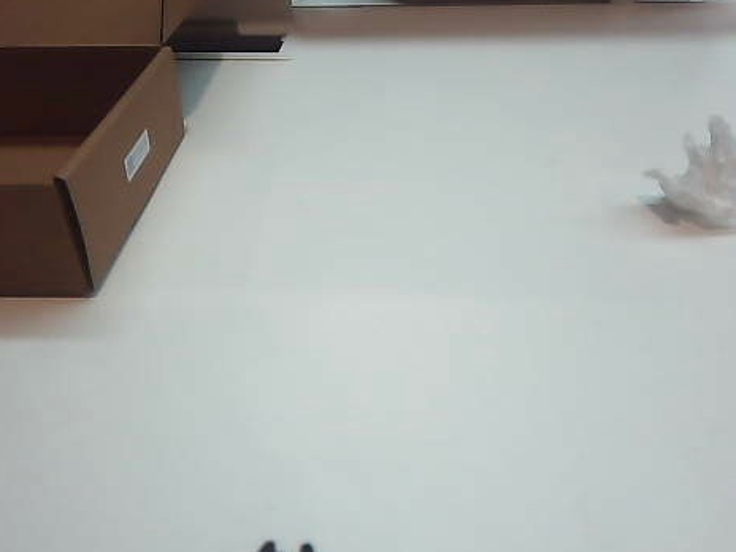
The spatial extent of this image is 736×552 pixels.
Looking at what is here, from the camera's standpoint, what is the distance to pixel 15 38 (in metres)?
0.48

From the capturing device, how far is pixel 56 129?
1.610ft

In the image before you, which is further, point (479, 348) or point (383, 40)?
point (383, 40)

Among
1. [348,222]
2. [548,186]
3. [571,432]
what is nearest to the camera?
[571,432]

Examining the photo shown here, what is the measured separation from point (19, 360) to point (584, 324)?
0.25 m

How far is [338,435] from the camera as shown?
0.27 metres

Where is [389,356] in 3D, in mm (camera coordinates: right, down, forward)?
(9, 34, 307)

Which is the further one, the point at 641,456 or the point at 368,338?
the point at 368,338

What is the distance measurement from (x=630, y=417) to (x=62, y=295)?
0.854 feet

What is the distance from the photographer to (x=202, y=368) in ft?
0.99

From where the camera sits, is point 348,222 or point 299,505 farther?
point 348,222

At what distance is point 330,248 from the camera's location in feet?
1.24

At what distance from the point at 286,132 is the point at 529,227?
7.53 inches

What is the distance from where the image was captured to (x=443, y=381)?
294 mm

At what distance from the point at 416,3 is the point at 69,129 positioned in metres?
0.39

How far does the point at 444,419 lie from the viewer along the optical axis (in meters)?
0.28

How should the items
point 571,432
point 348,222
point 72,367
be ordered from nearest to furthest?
point 571,432 < point 72,367 < point 348,222

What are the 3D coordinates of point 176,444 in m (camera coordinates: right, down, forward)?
(-0.072, 0.064, 0.269)

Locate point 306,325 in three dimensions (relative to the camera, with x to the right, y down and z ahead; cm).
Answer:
(-2.8, 2.3, 32.4)

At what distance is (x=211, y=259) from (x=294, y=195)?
0.243 ft

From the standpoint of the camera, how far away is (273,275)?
357mm

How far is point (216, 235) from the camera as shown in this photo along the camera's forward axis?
0.39m

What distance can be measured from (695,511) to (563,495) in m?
0.04
